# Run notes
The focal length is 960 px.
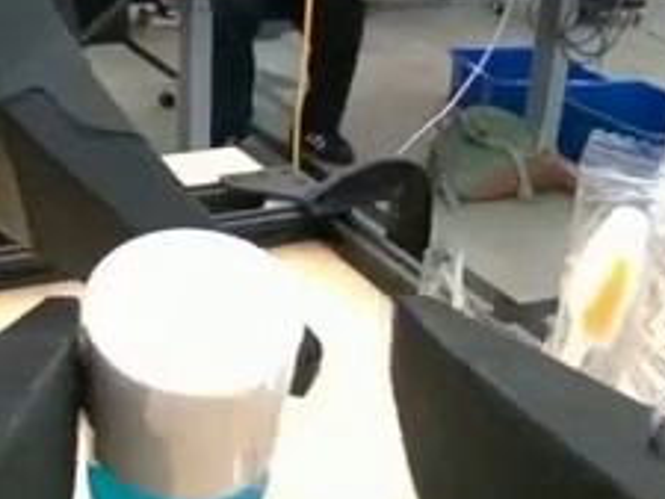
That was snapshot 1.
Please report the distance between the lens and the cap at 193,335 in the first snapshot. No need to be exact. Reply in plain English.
In camera coordinates, the cap at 193,335 in the first snapshot has a depth of 4 inches.
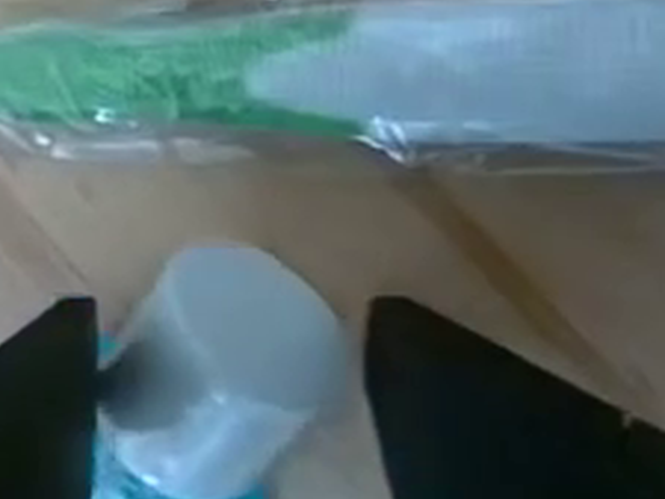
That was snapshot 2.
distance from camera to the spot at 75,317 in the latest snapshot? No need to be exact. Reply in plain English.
The spot at 75,317 in the latest snapshot is at a depth of 4 inches.
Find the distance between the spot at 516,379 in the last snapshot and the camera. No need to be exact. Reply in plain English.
The distance between the lens and the spot at 516,379 in the last snapshot is 3 inches.
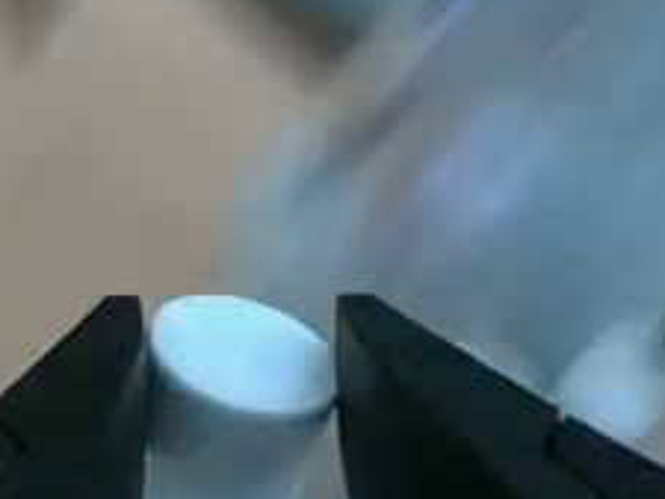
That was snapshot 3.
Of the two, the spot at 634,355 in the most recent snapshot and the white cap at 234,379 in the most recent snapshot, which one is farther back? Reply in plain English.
Of the spot at 634,355 in the most recent snapshot and the white cap at 234,379 in the most recent snapshot, the more remote from the camera is the spot at 634,355 in the most recent snapshot.
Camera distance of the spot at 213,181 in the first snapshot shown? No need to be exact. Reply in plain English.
The spot at 213,181 in the first snapshot shown is at a depth of 27 inches.
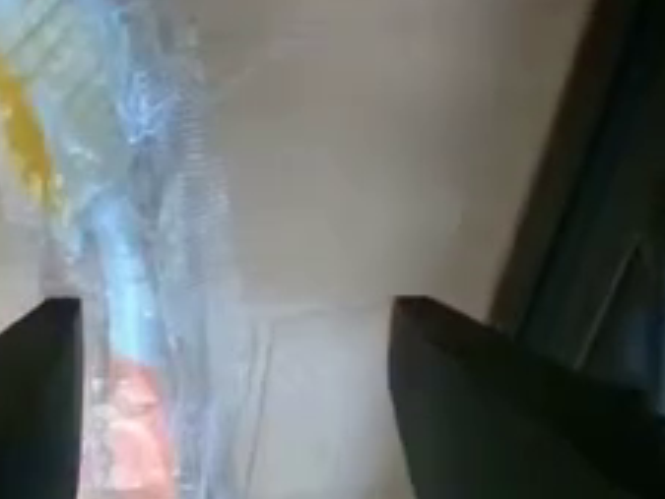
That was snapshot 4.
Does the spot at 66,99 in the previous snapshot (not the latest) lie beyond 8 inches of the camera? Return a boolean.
true
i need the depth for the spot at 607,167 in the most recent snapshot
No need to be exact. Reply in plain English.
The camera sees the spot at 607,167 in the most recent snapshot at a depth of 6 inches.
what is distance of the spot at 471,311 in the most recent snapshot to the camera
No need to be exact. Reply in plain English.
The spot at 471,311 in the most recent snapshot lies at roughly 7 inches from the camera.
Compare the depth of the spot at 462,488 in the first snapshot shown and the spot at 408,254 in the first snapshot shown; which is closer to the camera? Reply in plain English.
Between the spot at 408,254 in the first snapshot shown and the spot at 462,488 in the first snapshot shown, the nearer to the camera turns out to be the spot at 462,488 in the first snapshot shown.
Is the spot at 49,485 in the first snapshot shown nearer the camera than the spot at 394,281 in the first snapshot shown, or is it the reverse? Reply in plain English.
Weighing the spot at 49,485 in the first snapshot shown against the spot at 394,281 in the first snapshot shown for camera distance, the nearer is the spot at 49,485 in the first snapshot shown.
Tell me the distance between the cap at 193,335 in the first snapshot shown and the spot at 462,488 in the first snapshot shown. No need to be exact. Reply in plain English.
A straight line from the cap at 193,335 in the first snapshot shown to the spot at 462,488 in the first snapshot shown would be 1 inch long.
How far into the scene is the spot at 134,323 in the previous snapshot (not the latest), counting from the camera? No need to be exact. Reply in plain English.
The depth of the spot at 134,323 in the previous snapshot (not the latest) is 4 inches.
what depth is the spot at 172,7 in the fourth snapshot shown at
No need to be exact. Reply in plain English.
Measured from the camera, the spot at 172,7 in the fourth snapshot shown is 4 inches away.
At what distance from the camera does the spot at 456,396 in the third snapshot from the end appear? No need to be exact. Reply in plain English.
The distance from the camera to the spot at 456,396 in the third snapshot from the end is 3 inches.
